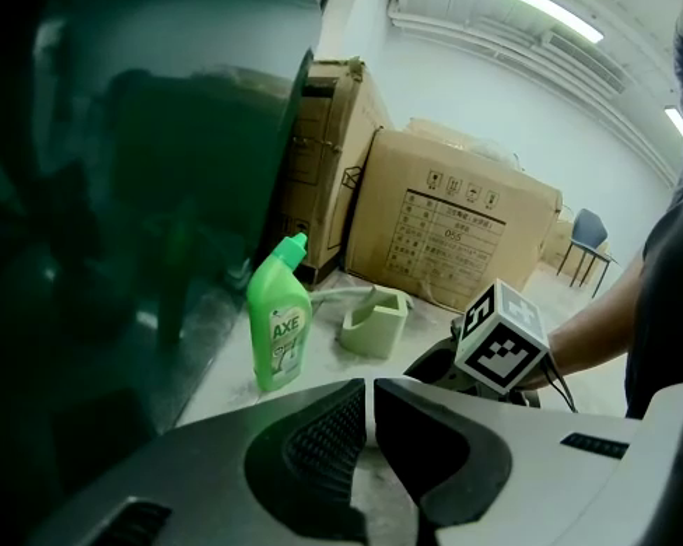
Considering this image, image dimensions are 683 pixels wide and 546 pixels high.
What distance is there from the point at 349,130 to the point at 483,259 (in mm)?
469

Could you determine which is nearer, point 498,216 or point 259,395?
point 259,395

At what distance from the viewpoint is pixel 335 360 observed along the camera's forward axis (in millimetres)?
369

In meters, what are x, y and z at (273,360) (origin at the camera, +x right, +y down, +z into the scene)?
(-0.090, 0.113, 0.261)

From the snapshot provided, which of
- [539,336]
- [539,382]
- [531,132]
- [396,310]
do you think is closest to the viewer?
[539,336]

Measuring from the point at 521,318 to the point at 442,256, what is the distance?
1.415 feet

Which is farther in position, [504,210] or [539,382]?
[504,210]

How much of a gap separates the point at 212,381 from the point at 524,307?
41.0cm

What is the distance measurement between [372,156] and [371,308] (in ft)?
1.31

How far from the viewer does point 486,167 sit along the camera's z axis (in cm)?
41.9

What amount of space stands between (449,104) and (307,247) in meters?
3.01

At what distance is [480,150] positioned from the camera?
0.46 meters

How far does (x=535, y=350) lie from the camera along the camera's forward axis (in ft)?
0.42

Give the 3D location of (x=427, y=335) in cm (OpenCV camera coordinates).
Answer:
(20.9, 15.4, 47.6)

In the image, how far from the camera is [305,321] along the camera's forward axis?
0.912ft

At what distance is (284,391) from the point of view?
29.5 centimetres

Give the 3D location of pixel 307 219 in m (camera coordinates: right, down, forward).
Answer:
(-0.081, -0.126, 0.488)

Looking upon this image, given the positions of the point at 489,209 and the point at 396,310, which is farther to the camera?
the point at 489,209

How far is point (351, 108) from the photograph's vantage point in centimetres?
36.6

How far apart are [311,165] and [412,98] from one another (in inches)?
111.20

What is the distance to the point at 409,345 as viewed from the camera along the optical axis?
0.44 meters

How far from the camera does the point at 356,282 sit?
64.4cm

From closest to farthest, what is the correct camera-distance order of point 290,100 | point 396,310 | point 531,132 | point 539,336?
point 539,336 → point 290,100 → point 396,310 → point 531,132
